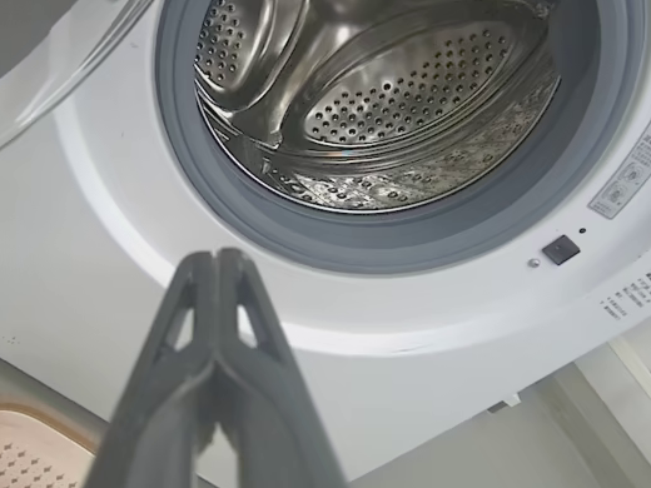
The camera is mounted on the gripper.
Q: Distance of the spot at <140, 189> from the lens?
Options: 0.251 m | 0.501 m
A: 0.501 m
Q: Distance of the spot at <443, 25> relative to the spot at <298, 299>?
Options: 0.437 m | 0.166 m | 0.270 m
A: 0.437 m
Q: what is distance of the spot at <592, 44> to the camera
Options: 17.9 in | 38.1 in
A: 17.9 in
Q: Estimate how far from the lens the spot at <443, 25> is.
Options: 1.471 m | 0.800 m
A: 0.800 m
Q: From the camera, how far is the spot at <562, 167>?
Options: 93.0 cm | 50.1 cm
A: 50.1 cm
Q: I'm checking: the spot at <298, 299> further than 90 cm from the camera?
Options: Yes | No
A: No
